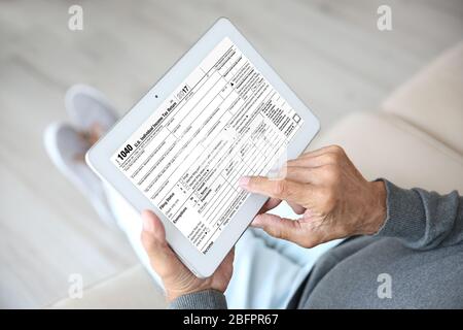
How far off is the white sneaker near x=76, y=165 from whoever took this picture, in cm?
137 centimeters.

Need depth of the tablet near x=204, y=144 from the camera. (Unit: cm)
86 centimeters.

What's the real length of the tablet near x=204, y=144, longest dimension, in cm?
25 centimeters.

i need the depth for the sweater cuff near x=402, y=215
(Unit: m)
0.91 meters.

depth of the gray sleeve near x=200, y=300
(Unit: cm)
90 centimeters.

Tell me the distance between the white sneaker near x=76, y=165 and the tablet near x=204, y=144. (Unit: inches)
23 inches.

